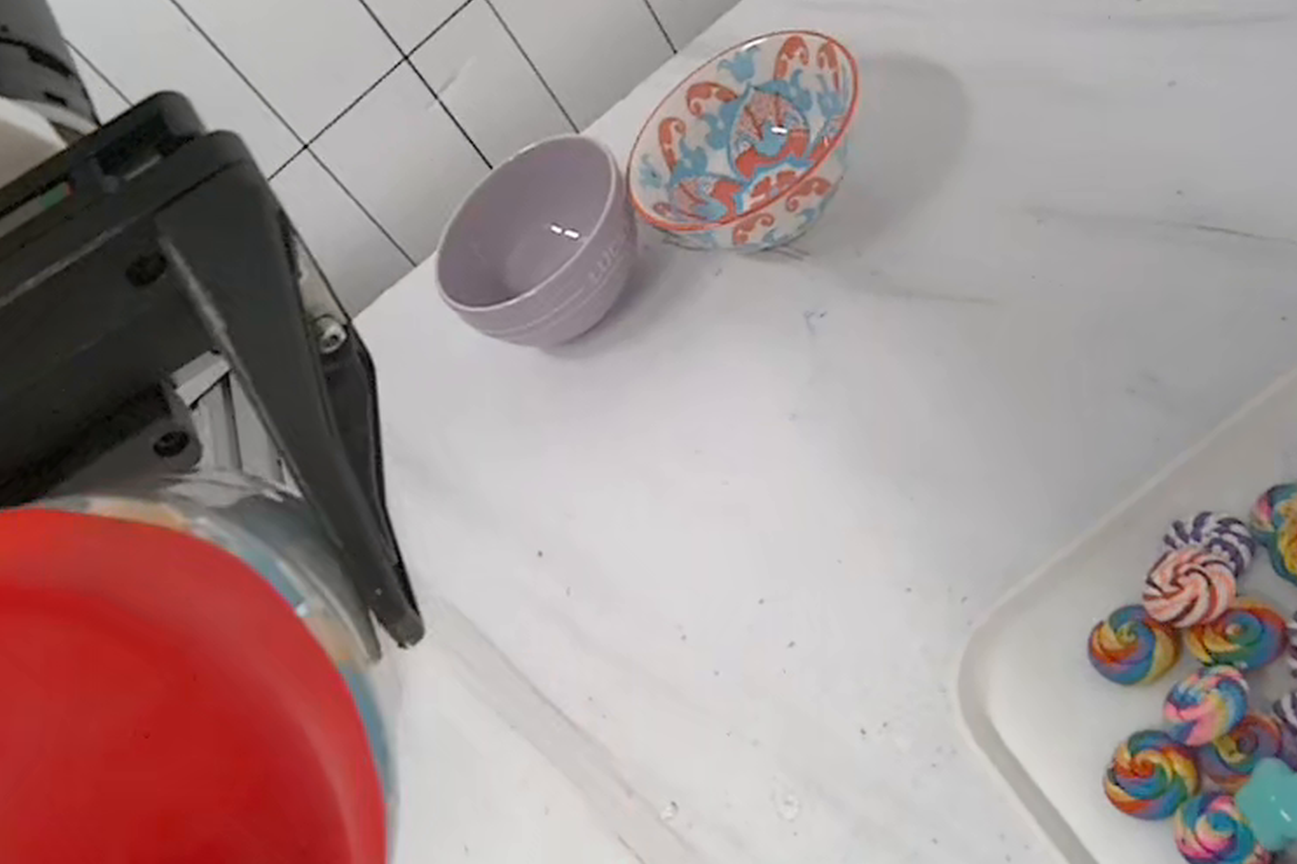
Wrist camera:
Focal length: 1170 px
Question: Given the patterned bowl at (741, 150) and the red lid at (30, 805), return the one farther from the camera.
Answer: the patterned bowl

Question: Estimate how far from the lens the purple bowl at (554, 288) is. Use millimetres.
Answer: 582 millimetres

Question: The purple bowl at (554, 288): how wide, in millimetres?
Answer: 110 millimetres

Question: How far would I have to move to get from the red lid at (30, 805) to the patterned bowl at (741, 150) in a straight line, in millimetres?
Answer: 570 millimetres

